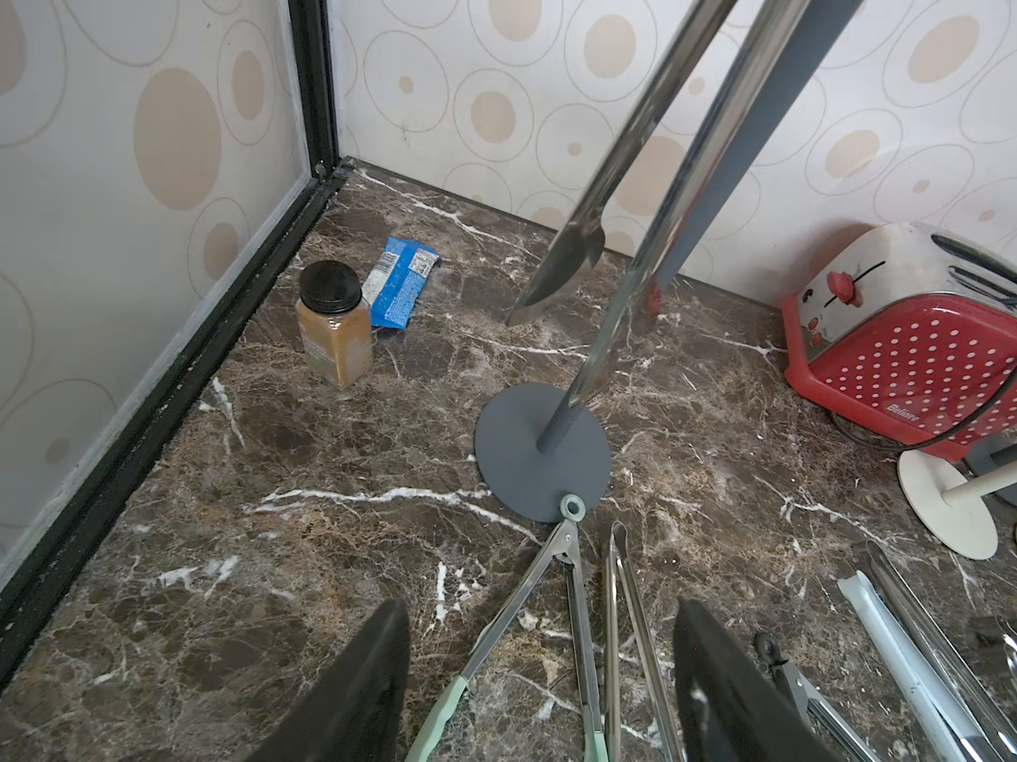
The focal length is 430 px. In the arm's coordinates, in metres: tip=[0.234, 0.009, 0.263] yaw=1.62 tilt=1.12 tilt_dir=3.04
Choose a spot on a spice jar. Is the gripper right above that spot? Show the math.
Spice jar: at (332, 308)
Going straight down, the gripper lands at: (433, 683)
Error right in the picture ~ -0.114 m
Error up in the picture ~ 0.213 m
Picture right, in the arm's axes = (cos(yaw), sin(yaw)) = (cos(1.62), sin(1.62)) = (-0.049, 0.999)
Picture up, in the arm's axes = (-sin(yaw), cos(yaw)) = (-0.999, -0.049)
Move = error right * picture right + error up * picture up = -0.114 * (-0.049, 0.999) + 0.213 * (-0.999, -0.049) = (-0.207, -0.124) m
Goal = tip + move = (0.234, 0.009) + (-0.207, -0.124) = (0.027, -0.115) m
Distance to move = sqrt((-0.207)**2 + (-0.124)**2) = 0.241 m
Lined up (within 0.02 m)? 0.241 >= 0.02, so no
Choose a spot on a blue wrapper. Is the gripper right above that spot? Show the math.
Blue wrapper: at (395, 281)
Going straight down, the gripper lands at: (433, 683)
Error right in the picture ~ -0.090 m
Error up in the picture ~ 0.337 m
Picture right, in the arm's axes = (cos(yaw), sin(yaw)) = (cos(1.62), sin(1.62)) = (-0.049, 0.999)
Picture up, in the arm's axes = (-sin(yaw), cos(yaw)) = (-0.999, -0.049)
Move = error right * picture right + error up * picture up = -0.090 * (-0.049, 0.999) + 0.337 * (-0.999, -0.049) = (-0.332, -0.106) m
Goal = tip + move = (0.234, 0.009) + (-0.332, -0.106) = (-0.098, -0.097) m
Distance to move = sqrt((-0.332)**2 + (-0.106)**2) = 0.349 m
Lined up (within 0.02 m)? 0.349 >= 0.02, so no
